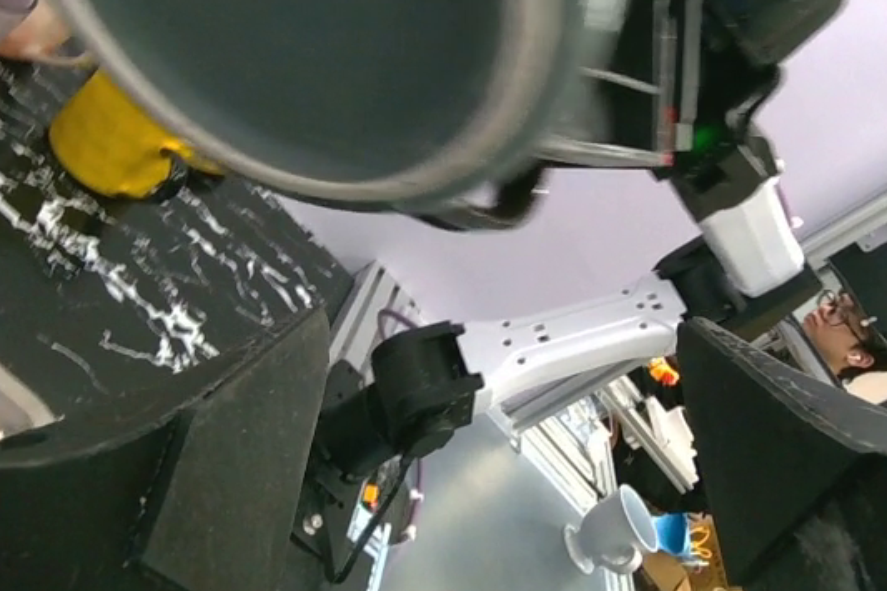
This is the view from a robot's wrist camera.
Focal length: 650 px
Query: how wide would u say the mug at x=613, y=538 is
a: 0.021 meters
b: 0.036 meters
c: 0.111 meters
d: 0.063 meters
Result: c: 0.111 meters
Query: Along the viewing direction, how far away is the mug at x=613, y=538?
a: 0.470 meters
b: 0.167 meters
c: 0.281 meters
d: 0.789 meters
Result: d: 0.789 meters
